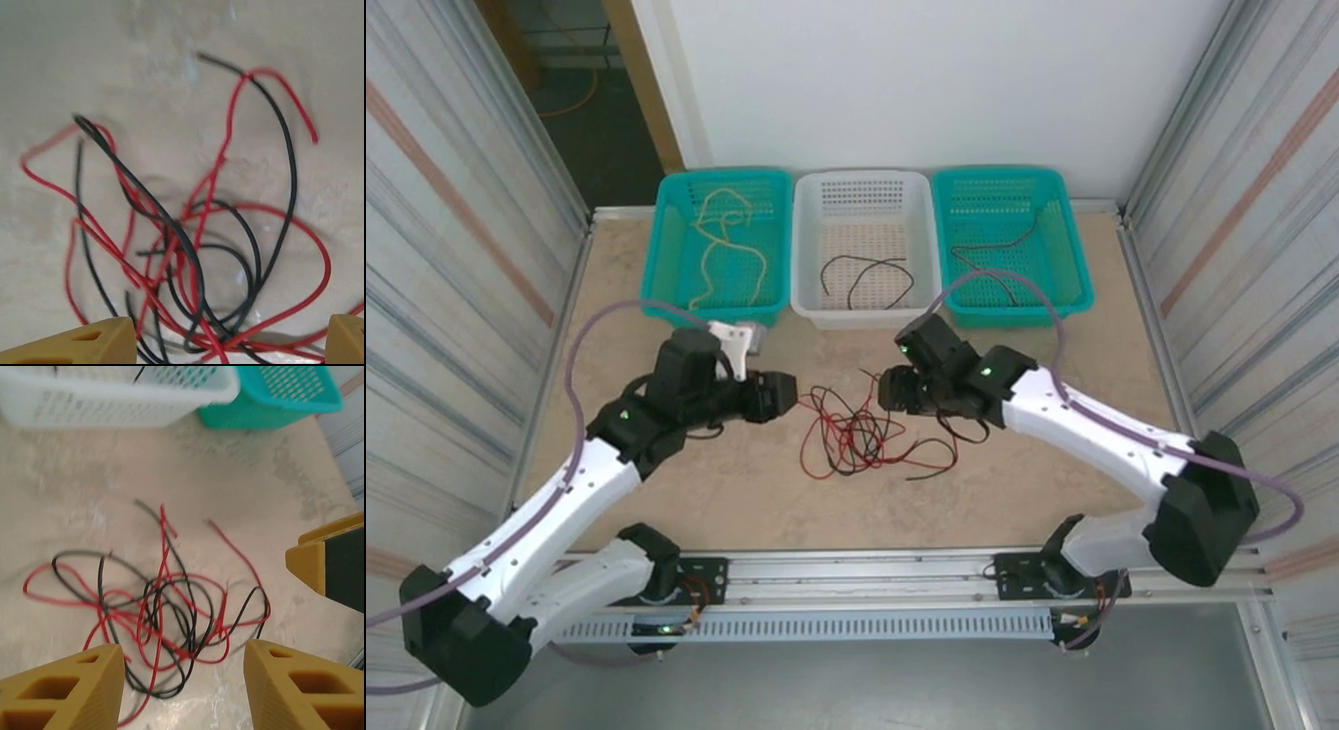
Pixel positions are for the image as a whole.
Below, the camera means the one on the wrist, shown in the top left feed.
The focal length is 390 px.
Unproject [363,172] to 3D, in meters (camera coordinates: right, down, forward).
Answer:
(0.098, -0.005, 0.198)

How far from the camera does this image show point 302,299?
21.2 cm

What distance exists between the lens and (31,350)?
0.252 feet

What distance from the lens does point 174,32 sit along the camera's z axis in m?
0.252

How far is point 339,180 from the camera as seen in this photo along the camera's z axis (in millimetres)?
204

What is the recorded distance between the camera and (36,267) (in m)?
0.304

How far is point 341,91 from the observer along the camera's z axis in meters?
0.204

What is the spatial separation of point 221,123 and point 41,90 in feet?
0.489

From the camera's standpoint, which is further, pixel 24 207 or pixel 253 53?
pixel 24 207

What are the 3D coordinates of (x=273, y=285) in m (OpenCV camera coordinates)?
(0.054, 0.061, 0.220)

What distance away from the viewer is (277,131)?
8.67 inches

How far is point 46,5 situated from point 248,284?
25.0cm

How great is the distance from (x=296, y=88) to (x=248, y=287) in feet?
0.395

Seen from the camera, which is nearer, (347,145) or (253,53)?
(347,145)

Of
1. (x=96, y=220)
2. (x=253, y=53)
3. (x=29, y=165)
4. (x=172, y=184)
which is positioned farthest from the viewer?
(x=29, y=165)

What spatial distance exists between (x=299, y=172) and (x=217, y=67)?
8.3 cm

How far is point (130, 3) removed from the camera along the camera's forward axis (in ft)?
0.880
